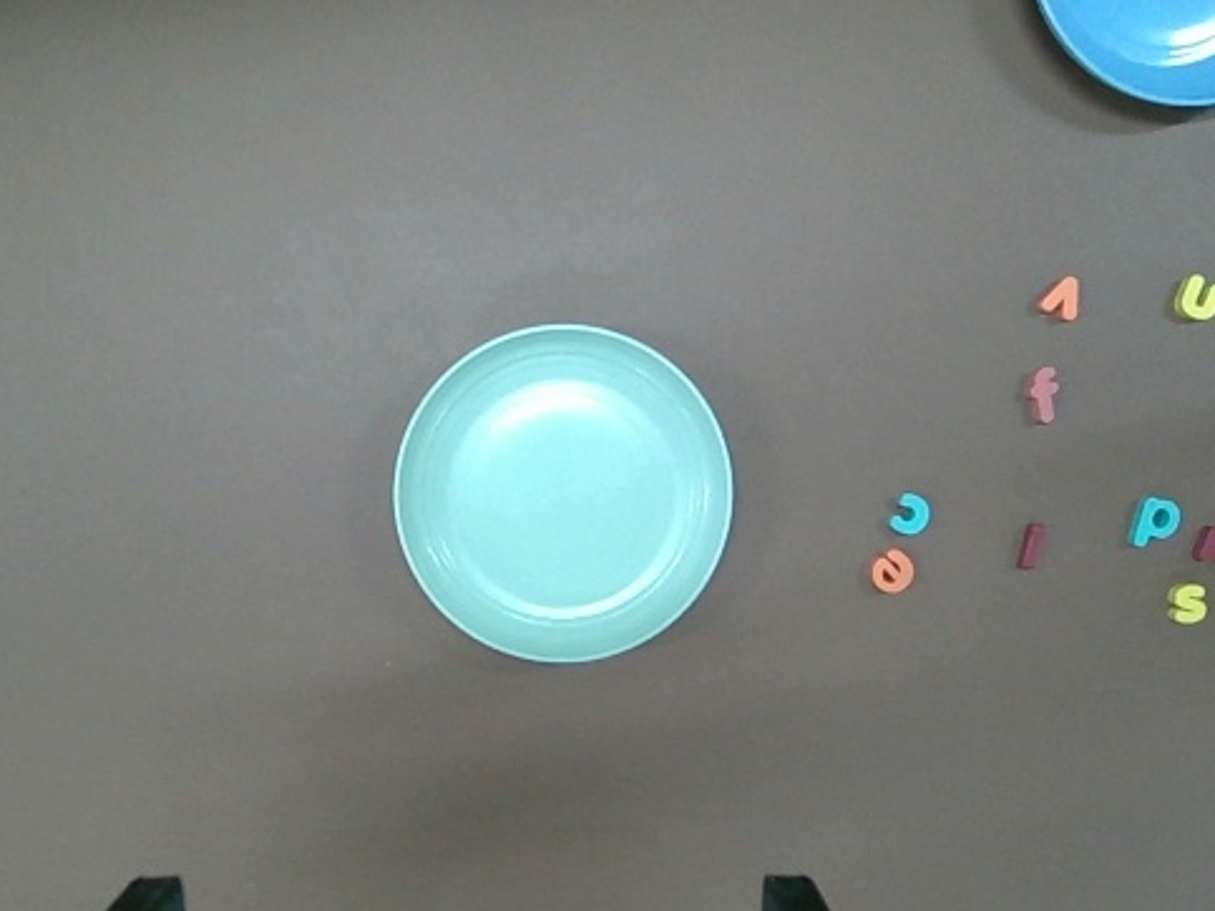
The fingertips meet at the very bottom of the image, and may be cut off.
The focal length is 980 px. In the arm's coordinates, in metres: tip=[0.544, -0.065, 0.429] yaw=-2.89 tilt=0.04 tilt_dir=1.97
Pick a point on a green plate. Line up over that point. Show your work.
Green plate: at (562, 494)
Where the gripper would land: (517, 539)
Error right in the image ~ 0.026 m
Error up in the image ~ 0.026 m
Image right, in the arm's axes = (cos(yaw), sin(yaw)) = (cos(-2.89), sin(-2.89)) = (-0.969, -0.249)
Image up, in the arm's axes = (-sin(yaw), cos(yaw)) = (0.249, -0.969)
Move = error right * image right + error up * image up = 0.026 * (-0.969, -0.249) + 0.026 * (0.249, -0.969) = (-0.019, -0.032) m
New position = tip + move = (0.544, -0.065) + (-0.019, -0.032) = (0.525, -0.097) m
Length of the move = sqrt((-0.019)**2 + (-0.032)**2) = 0.037 m
Lined up before the move (within 0.02 m)? 0.037 >= 0.02, so no
